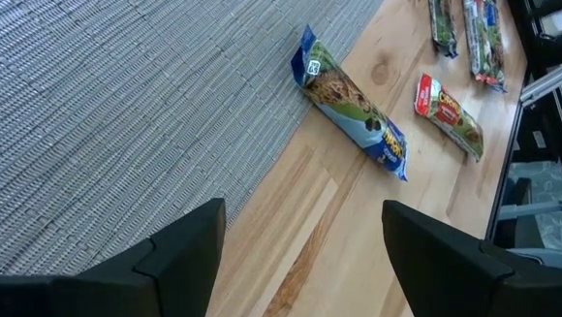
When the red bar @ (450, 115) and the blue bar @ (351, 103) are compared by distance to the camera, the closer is the blue bar.
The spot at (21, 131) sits 11.1 centimeters from the camera.
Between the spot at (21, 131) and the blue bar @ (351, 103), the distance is 16.6 centimeters.
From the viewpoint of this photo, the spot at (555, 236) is 172.9 centimeters away.
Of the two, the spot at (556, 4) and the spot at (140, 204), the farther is the spot at (556, 4).
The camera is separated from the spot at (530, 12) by 50.4 centimeters.
